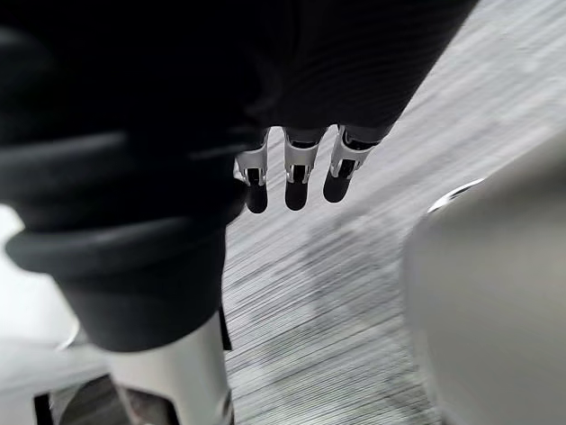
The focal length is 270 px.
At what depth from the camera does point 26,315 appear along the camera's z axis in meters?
0.370

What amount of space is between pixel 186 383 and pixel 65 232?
0.142ft

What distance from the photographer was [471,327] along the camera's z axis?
175mm

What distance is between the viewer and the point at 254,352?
0.602 meters

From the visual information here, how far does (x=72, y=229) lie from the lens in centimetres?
4.9

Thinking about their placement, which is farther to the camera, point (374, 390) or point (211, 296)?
point (374, 390)

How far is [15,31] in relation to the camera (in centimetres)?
3.8

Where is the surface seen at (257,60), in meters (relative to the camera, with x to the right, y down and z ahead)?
(-0.004, -0.023, 0.041)

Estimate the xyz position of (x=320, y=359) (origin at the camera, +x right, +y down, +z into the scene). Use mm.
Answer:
(77, 302, 544)

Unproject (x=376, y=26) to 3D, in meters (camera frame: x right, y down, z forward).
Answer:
(0.014, -0.027, 0.041)

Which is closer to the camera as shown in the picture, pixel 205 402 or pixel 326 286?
pixel 205 402

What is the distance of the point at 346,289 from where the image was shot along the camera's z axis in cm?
55.2

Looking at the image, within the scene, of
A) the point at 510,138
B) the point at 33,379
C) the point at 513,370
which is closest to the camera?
the point at 513,370

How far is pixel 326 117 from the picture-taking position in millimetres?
65

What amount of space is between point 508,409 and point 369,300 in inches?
15.24

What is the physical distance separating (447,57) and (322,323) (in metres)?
0.601

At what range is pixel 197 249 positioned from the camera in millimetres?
52

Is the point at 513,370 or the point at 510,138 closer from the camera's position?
the point at 513,370

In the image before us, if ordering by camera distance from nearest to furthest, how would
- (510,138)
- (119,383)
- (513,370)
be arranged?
1. (119,383)
2. (513,370)
3. (510,138)

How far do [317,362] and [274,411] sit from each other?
0.477 feet

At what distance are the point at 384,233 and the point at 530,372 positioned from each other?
0.409 m

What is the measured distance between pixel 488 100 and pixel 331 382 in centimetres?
61.9

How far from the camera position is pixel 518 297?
15.5 centimetres
